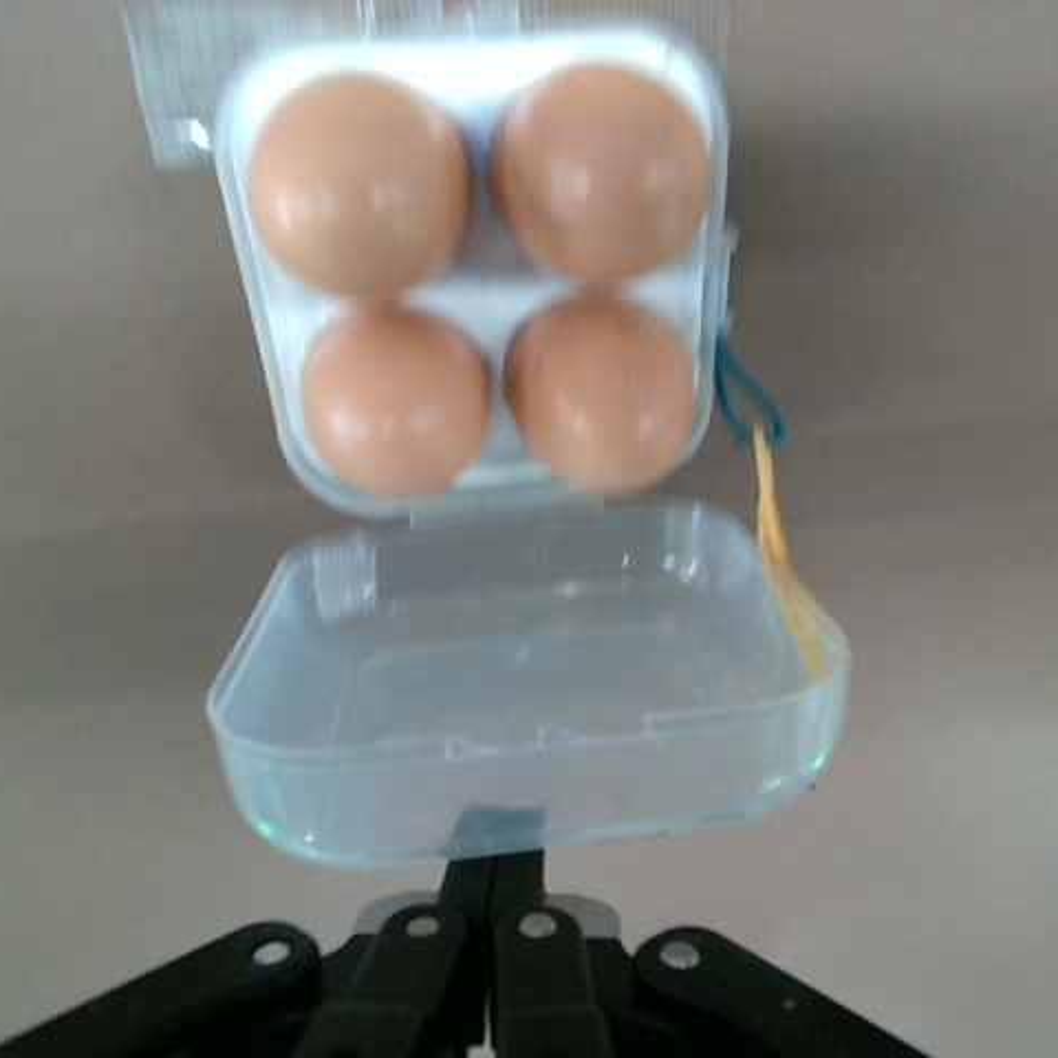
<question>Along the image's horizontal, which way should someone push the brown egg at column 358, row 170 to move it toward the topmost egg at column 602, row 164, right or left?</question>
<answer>Right.</answer>
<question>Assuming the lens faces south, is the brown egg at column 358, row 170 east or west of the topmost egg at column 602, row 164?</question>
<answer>East.</answer>
